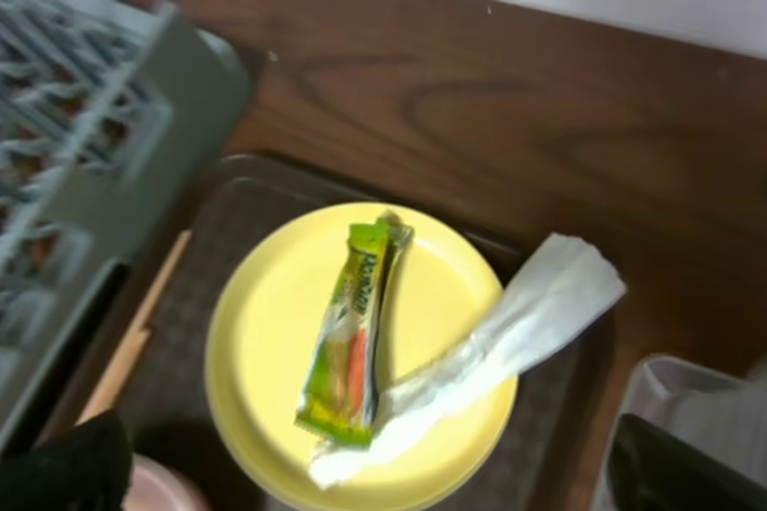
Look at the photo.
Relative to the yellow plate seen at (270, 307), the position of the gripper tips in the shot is lower.
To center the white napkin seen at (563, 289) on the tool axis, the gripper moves 10 centimetres right and 4 centimetres down.
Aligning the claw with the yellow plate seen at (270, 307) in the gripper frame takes 6 centimetres left and 8 centimetres down.
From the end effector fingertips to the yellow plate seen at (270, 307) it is 24 centimetres.
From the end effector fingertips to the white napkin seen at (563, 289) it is 20 centimetres.
